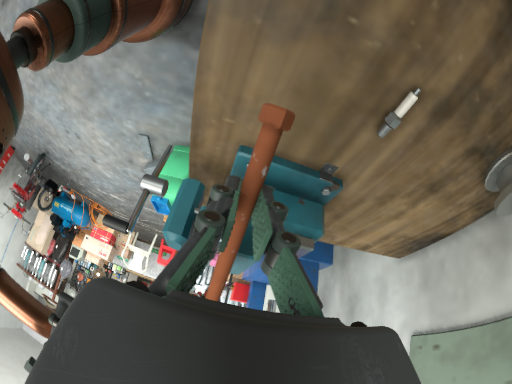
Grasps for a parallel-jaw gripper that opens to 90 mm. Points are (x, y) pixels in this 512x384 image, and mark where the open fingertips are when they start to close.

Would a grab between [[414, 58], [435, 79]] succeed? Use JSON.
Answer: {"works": false, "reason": "misses"}

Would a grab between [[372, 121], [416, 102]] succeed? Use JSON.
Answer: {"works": false, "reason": "slips"}

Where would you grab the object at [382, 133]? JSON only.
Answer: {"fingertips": [[384, 103], [407, 116]]}

